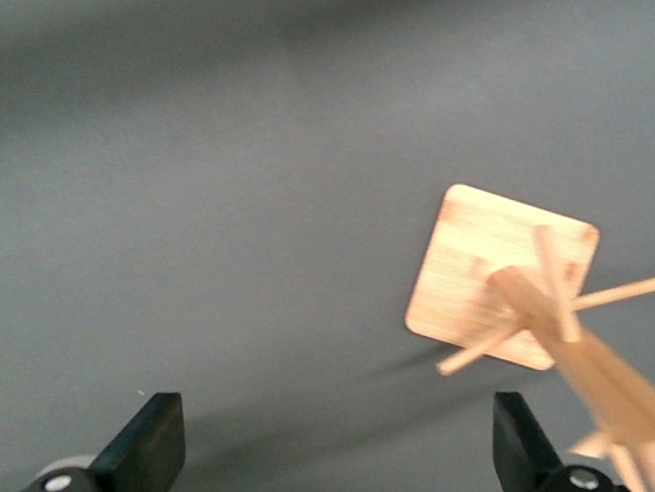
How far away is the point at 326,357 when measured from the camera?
57.4 centimetres

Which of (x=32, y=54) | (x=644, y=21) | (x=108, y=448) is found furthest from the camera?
(x=32, y=54)

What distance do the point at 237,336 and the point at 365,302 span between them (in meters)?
0.142

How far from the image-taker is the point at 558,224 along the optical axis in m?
0.518

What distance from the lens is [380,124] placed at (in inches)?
20.83

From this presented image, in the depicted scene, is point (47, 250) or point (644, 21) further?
point (47, 250)

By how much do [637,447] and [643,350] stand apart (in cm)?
37.4

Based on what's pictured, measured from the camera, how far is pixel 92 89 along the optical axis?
553 mm

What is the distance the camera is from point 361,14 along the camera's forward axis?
514mm

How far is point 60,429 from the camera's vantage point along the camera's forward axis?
617mm

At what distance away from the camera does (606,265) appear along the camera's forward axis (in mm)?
528

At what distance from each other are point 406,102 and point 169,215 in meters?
0.272

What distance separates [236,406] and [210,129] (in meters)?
0.298

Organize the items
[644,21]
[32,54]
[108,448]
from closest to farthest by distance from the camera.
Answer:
[108,448] < [644,21] < [32,54]

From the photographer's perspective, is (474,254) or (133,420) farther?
(474,254)

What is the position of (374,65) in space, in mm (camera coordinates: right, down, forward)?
(47, -181, 521)

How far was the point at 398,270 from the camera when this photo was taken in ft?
1.808

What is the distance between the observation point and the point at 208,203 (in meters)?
0.560

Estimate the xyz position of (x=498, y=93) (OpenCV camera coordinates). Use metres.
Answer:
(0.170, -0.152, 0.513)

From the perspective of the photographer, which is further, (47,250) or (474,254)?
(47,250)

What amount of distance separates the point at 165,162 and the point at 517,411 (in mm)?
493

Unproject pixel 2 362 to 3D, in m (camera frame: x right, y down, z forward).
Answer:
(-0.358, 0.128, 0.611)

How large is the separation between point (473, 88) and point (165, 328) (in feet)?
1.342
